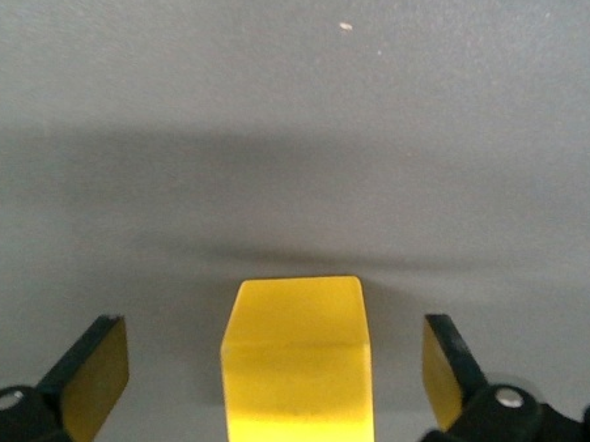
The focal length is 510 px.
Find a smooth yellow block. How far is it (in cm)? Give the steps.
Position in the image: (296, 347)
Edge pixels: (223, 376), (371, 369)
Span in the image = sqrt((371 - 223)^2 + (376 - 369)^2) = 148 px
Actual span: about 4.8 cm
Distance from the camera = focal length * actual span / span in the image = 510 * 4.8 / 148 = 16.5 cm
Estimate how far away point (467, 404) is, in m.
0.110
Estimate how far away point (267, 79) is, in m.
0.198
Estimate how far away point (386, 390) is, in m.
0.221
